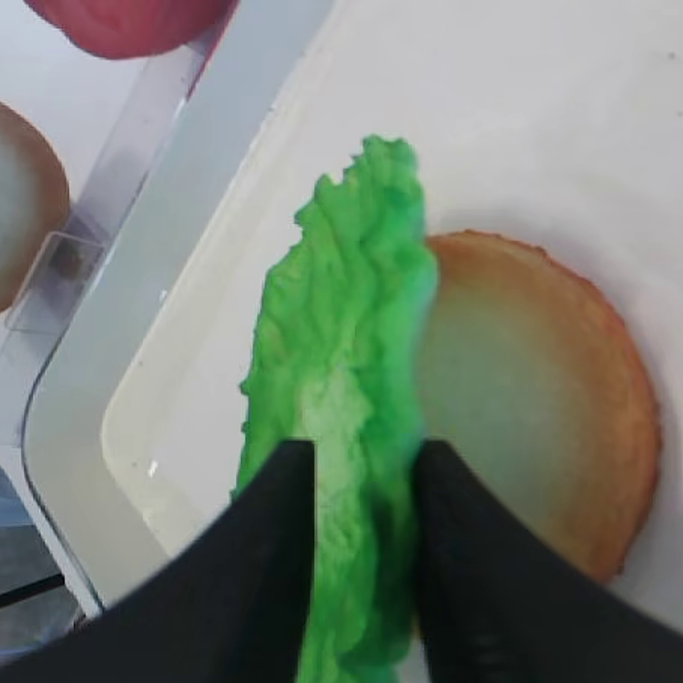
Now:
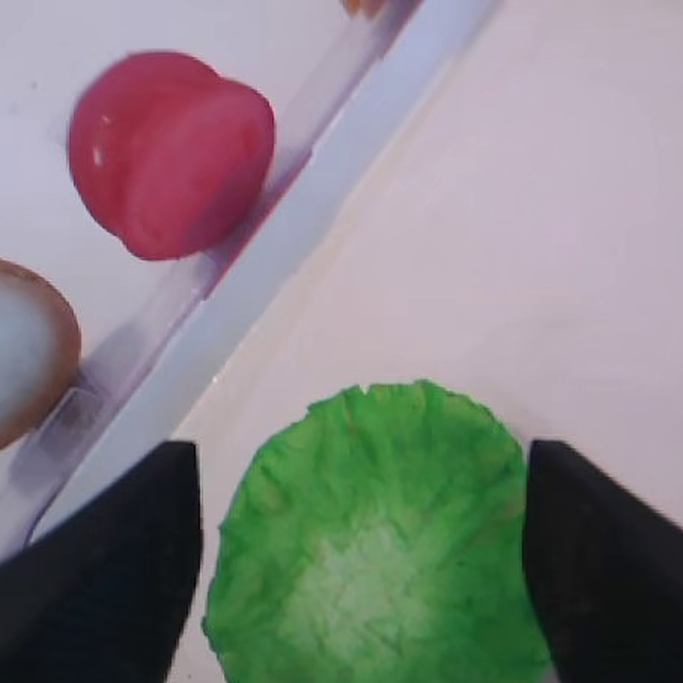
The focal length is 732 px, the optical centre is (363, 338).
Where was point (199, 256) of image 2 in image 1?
[186, 54]
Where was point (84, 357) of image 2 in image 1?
[76, 196]
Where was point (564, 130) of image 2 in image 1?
out of view
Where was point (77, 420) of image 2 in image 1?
[78, 271]
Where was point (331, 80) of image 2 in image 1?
out of view
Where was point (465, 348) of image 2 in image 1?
[526, 123]
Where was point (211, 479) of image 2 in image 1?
[226, 327]
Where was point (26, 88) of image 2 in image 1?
out of view
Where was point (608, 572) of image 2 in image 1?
on the gripper
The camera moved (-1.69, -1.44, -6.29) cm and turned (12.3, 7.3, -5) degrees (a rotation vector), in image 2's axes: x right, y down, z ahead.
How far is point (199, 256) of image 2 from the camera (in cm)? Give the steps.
Match in image 1: (186, 54)
Lens distortion: small
With the camera's turn undone = (186, 54) rotated by (-12.3, -7.3, 5) degrees = (116, 199)
Parallax in x = 116 - 199 = -83 px
Pixels from centre = 116 - 363 = -247 px
Depth = (focal length * move right - pixels from centre * move ahead) / parallax = (732 * (-1.69) - (-247) * (-6.29)) / (-83) = (-1237.08 - 1553.63) / (-83) = -2790.71 / (-83) = 33.6 cm
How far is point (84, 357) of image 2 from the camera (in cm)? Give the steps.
Match in image 1: (76, 196)
Lens distortion: small
With the camera's turn undone = (76, 196) rotated by (-12.3, -7.3, 5) degrees = (-23, 322)
Parallax in x = -23 - 84 = -107 px
Pixels from centre = -23 - 363 = -386 px
Depth = (focal length * move right - pixels from centre * move ahead) / parallax = (732 * (-1.69) - (-386) * (-6.29)) / (-107) = (-1237.08 - 2427.94) / (-107) = -3665.02 / (-107) = 34.3 cm
